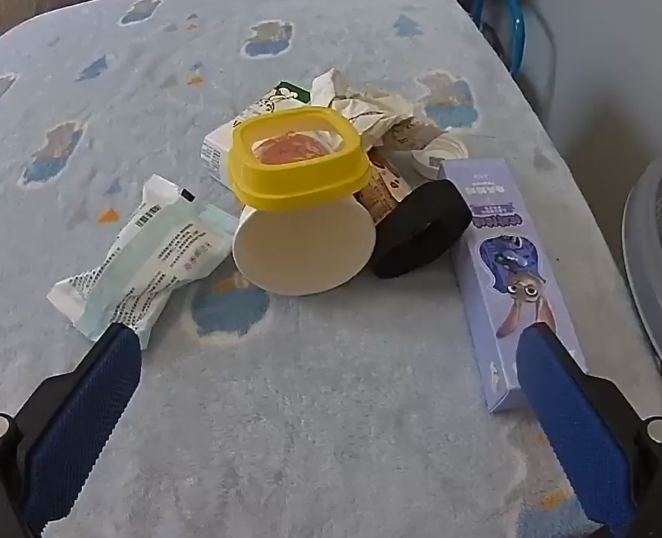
Q: How far does the camera sit from the pale green wrapped packet at pixel column 143, row 265? Tell me briefly.
A: Approximately 240 mm.
Q: Is distance camera to the long purple cartoon box at pixel column 510, row 278 smaller than 280 mm?
A: Yes.
Q: Compute the depth of the tipped cream cup at pixel column 303, row 246 in camera coordinates. Tell me briefly.
A: The tipped cream cup at pixel column 303, row 246 sits about 234 mm away.
Q: I need to know if the cluttered table at pixel column 327, row 451 is closer than 100 mm to the camera.
A: No.
Q: Give me the direct distance from the yellow-lidded tub at pixel column 300, row 158 to the pale green wrapped packet at pixel column 143, row 265. Tell me briefly.
A: Estimated: 104 mm.
Q: Under 300 mm from the camera, the yellow-lidded tub at pixel column 300, row 158?
A: Yes.
